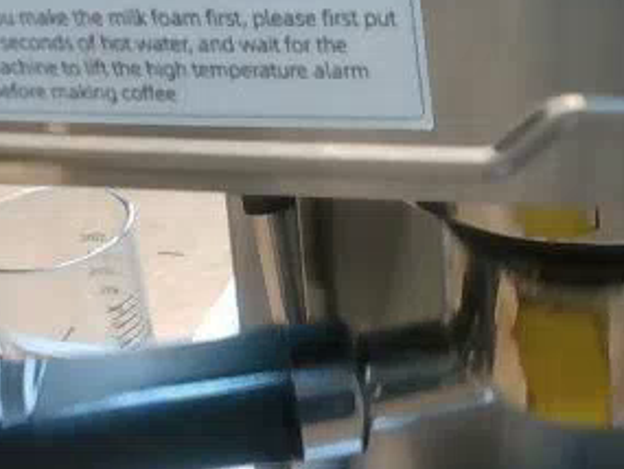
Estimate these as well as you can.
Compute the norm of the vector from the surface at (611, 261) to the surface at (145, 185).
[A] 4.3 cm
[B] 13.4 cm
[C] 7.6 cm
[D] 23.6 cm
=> C
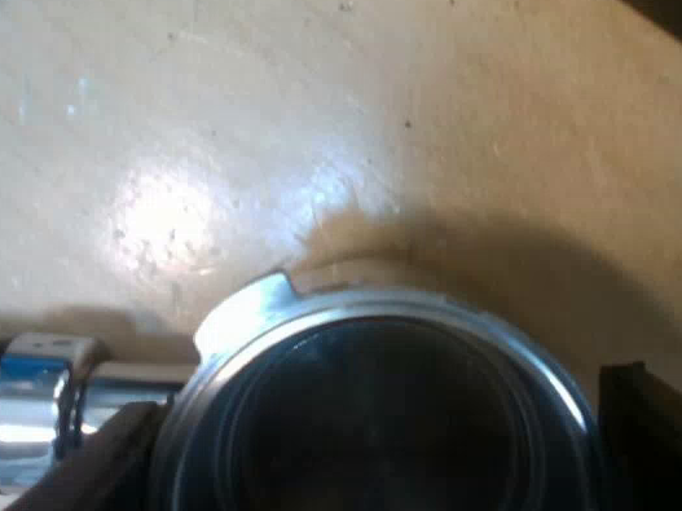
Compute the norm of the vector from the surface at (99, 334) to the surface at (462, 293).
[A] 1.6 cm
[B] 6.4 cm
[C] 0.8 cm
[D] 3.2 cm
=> B
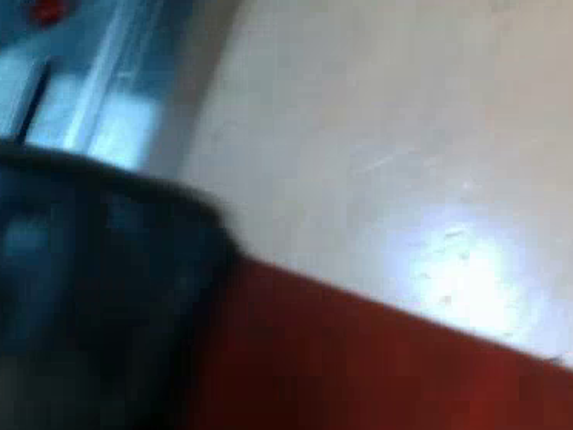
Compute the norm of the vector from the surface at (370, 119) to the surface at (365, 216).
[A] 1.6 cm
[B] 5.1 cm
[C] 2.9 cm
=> C
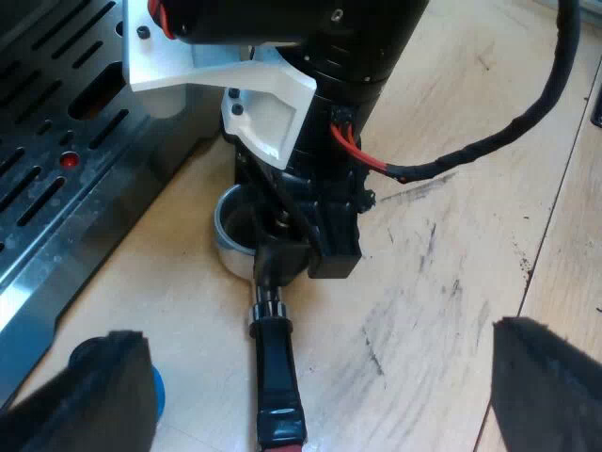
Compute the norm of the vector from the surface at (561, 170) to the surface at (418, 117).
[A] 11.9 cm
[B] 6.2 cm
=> A
